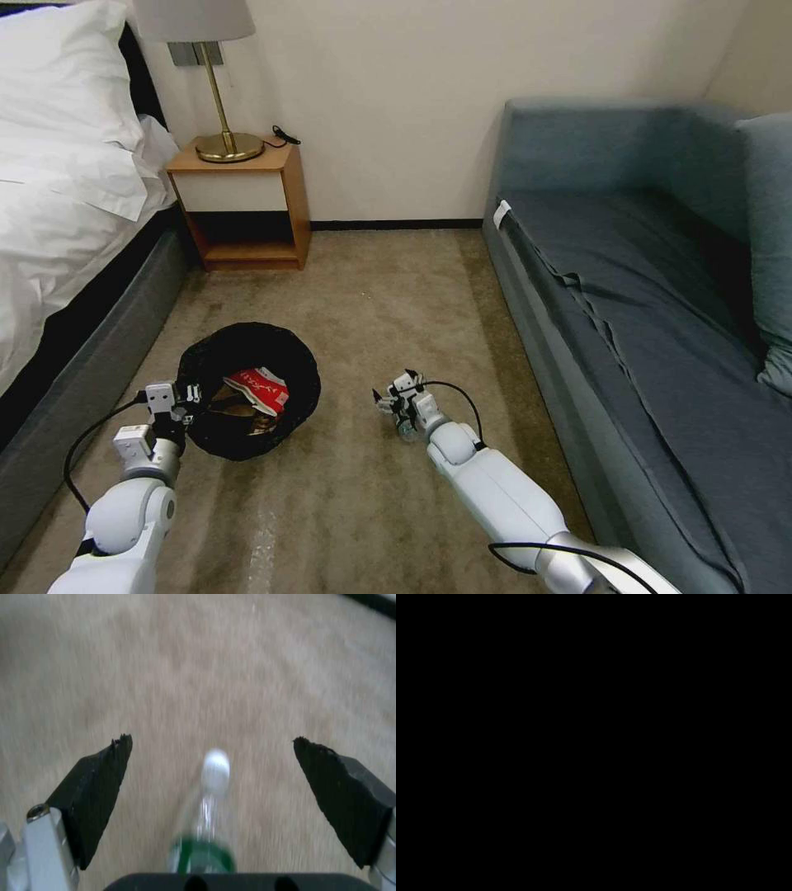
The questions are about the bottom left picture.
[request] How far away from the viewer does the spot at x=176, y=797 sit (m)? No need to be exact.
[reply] Close to 0.23 m.
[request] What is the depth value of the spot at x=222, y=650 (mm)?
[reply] The camera is 406 mm from the spot at x=222, y=650.
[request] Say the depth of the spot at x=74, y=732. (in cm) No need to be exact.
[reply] It's about 24 cm away.
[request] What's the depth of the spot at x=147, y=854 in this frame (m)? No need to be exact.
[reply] About 0.19 m from the camera.
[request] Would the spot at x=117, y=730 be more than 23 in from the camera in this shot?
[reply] Nope
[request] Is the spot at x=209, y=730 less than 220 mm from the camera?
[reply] Nope
